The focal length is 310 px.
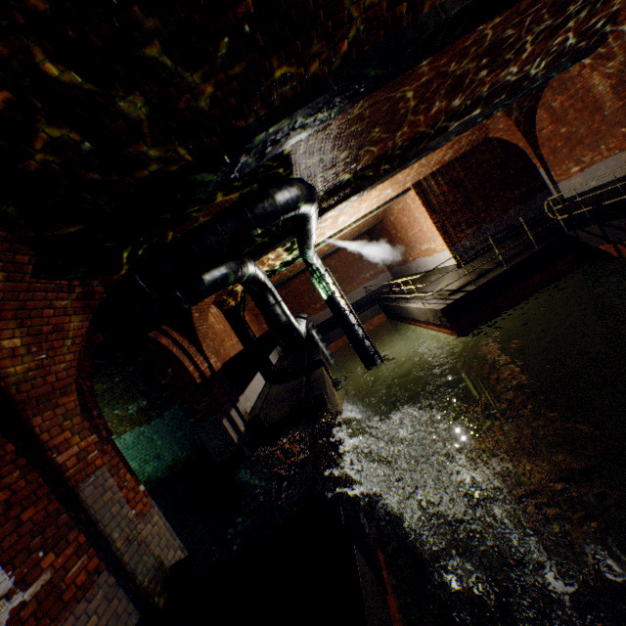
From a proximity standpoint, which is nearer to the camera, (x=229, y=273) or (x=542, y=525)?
(x=229, y=273)

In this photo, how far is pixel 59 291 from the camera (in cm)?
354

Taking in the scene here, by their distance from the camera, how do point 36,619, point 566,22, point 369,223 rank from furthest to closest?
point 369,223 > point 566,22 > point 36,619

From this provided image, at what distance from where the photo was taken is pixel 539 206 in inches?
510

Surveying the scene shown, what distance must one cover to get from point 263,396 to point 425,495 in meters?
6.26

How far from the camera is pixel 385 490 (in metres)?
9.55

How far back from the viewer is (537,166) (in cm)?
1278

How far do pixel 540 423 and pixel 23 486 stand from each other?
41.6 feet

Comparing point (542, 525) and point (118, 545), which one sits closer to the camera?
point (118, 545)

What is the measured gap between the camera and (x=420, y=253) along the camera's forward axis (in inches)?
626

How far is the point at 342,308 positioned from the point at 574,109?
10.4 meters

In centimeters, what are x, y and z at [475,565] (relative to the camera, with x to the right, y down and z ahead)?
(387, 600, 743)

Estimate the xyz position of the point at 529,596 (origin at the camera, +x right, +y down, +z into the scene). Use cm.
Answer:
(452, 591, 654)

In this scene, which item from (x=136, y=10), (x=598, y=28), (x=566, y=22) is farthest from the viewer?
(x=598, y=28)

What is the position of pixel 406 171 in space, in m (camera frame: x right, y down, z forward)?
(3.40, -5.14, 11.38)

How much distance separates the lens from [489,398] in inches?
451

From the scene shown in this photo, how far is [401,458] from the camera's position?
41.4 feet

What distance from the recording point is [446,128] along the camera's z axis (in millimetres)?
7777

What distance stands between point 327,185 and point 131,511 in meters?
6.73

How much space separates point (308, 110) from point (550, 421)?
11.8 metres

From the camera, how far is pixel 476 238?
13.0m

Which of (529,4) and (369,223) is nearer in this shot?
(529,4)

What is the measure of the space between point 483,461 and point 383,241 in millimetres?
13618
